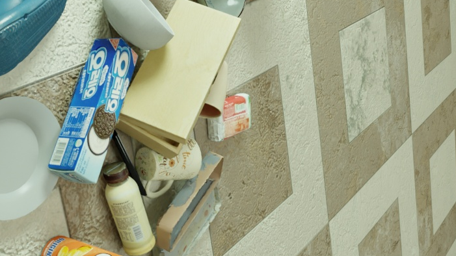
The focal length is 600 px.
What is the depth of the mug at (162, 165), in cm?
106.5
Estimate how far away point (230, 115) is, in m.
1.212
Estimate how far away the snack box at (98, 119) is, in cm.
91.5
